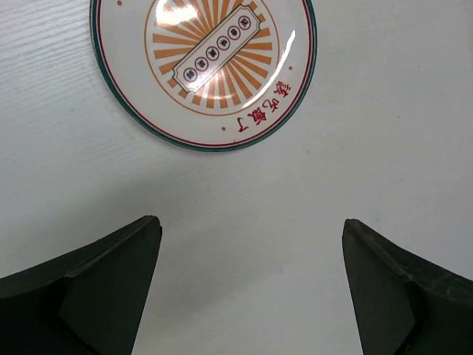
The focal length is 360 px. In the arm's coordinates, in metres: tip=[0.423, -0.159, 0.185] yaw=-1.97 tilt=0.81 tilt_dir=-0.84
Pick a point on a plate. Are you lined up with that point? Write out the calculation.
Plate: pixel (205, 43)
Spot straight below the gripper: (174, 173)
Error right in the image: about 0.027 m
Error up in the image: about 0.105 m
Image right, in the arm's axes = (cos(yaw), sin(yaw)) = (cos(-1.97), sin(-1.97)) = (-0.389, -0.921)
Image up, in the arm's axes = (-sin(yaw), cos(yaw)) = (0.921, -0.389)
Move = error right * image right + error up * image up = 0.027 * (-0.389, -0.921) + 0.105 * (0.921, -0.389) = (0.086, -0.066) m
Goal = tip + move = (0.423, -0.159) + (0.086, -0.066) = (0.509, -0.225) m
Length of the move = sqrt(0.086^2 + (-0.066)^2) = 0.108 m
Lined up (within 0.02 m)? 0.108 >= 0.02, so no
